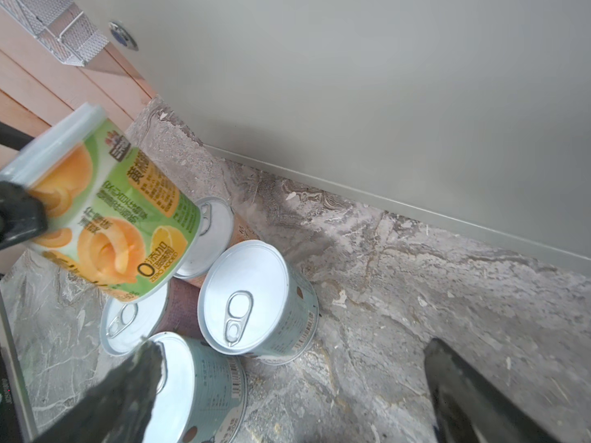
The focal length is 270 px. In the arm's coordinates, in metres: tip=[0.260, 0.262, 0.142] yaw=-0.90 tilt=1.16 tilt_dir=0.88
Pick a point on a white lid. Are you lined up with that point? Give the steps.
White lid: at (247, 281)
Spot straight below the gripper: (365, 385)
Gap right in the image ≈ -0.063 m
Gap up in the image ≈ 0.059 m
Image right, in the arm's axes = (cos(yaw), sin(yaw)) = (cos(-0.90), sin(-0.90)) = (0.622, -0.783)
Image up, in the arm's axes = (-sin(yaw), cos(yaw)) = (0.783, 0.622)
Move = gap right · image right + gap up · image up = -0.063 · (0.622, -0.783) + 0.059 · (0.783, 0.622) = (0.007, 0.086) m
New position = tip + move = (0.260, 0.262) + (0.007, 0.086) = (0.267, 0.348) m
Length of the move = √(0.007² + 0.086²) = 0.086 m
Lined up (within 0.02 m)? 0.086 ≥ 0.02, so no
